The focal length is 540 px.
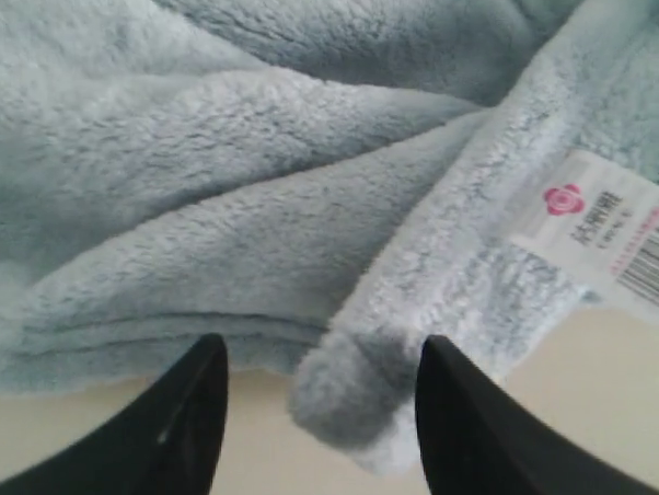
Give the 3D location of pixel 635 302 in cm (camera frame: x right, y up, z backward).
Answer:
(6.8, -1.2, -12.2)

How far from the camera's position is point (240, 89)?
13.3 centimetres

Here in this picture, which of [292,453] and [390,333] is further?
[292,453]

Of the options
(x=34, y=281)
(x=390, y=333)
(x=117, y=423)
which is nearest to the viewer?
(x=117, y=423)

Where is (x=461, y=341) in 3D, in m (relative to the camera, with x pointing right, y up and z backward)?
(0.032, -0.023, -0.132)

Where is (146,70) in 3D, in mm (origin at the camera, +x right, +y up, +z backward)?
(-47, 45, -138)

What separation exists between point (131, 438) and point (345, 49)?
11.9cm

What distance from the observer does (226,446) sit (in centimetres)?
18.2

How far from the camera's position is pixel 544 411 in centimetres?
20.2

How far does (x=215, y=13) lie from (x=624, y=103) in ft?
0.36

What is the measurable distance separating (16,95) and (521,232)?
0.407 ft

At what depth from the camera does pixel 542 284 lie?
13.3 cm

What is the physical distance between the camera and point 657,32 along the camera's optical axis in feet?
0.52

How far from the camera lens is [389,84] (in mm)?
166

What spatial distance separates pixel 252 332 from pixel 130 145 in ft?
0.20

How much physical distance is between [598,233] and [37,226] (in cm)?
14.6

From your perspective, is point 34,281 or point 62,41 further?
point 34,281

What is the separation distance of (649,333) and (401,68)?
138 millimetres

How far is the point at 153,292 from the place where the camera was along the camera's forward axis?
13.8 cm

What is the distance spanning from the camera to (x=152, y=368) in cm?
15.0

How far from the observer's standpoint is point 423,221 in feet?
0.42

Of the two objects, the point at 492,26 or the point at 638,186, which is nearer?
the point at 638,186

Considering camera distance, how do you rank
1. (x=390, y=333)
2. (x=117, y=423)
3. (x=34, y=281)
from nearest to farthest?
(x=117, y=423) < (x=390, y=333) < (x=34, y=281)
